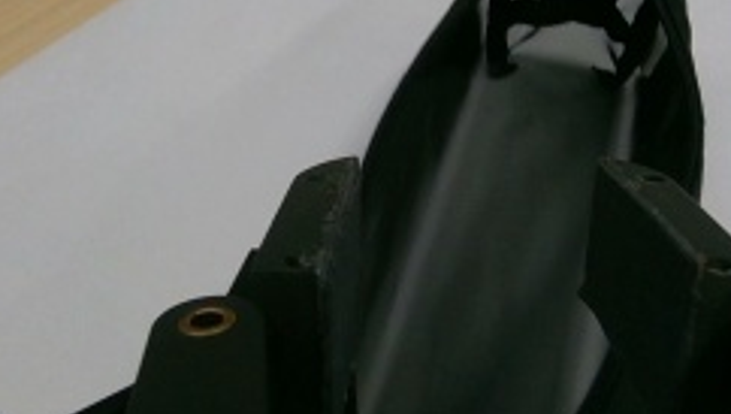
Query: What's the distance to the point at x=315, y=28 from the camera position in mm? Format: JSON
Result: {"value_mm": 287}
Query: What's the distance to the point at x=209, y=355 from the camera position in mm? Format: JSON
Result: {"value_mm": 66}
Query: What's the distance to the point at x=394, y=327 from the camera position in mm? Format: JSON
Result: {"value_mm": 213}
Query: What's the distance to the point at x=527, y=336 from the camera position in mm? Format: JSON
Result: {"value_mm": 205}
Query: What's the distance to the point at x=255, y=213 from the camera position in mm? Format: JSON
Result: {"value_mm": 242}
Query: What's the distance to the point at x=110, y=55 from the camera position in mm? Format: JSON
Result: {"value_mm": 293}
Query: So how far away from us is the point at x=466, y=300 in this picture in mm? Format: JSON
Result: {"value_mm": 214}
